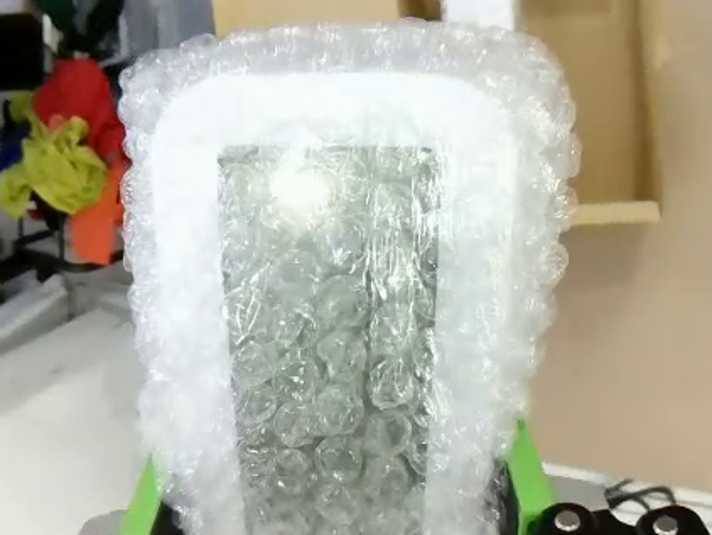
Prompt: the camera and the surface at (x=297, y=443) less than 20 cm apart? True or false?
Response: True.

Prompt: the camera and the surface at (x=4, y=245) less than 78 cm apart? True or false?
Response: False.

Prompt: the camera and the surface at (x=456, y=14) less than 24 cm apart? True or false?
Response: False.

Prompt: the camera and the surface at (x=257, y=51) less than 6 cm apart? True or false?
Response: False.

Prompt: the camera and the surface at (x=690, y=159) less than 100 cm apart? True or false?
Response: True.

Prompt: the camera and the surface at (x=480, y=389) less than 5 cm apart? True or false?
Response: False.

